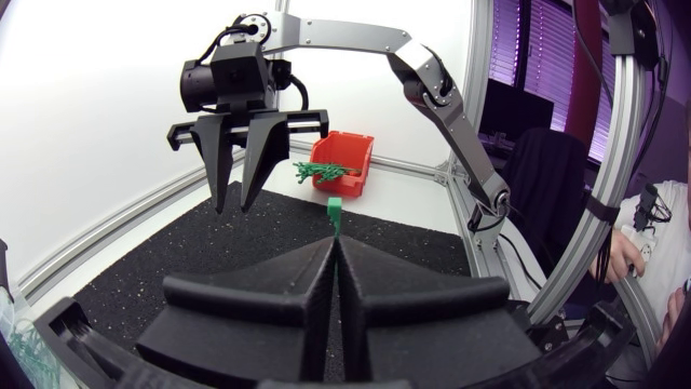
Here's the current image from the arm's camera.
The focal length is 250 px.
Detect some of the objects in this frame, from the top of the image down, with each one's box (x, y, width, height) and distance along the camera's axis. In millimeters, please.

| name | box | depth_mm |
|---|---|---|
| black monitor | [479, 79, 75, 64] | 1474 |
| red plastic bin | [310, 131, 64, 66] | 783 |

